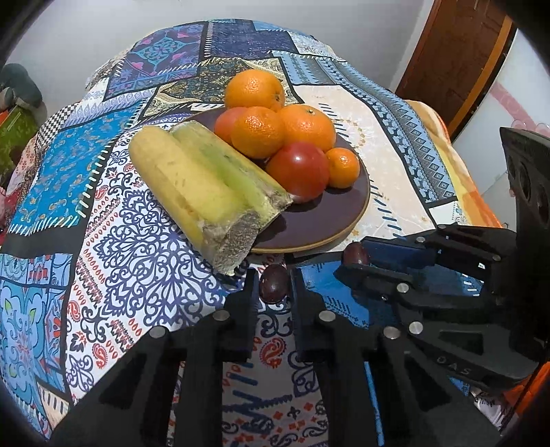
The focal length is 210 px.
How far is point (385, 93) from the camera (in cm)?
28.2
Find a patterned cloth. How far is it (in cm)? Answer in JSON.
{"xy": [144, 262], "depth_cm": 11.9}
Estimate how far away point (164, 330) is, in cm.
6.5
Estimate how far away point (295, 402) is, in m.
0.080
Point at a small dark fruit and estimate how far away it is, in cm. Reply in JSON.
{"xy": [273, 283], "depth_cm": 11.7}
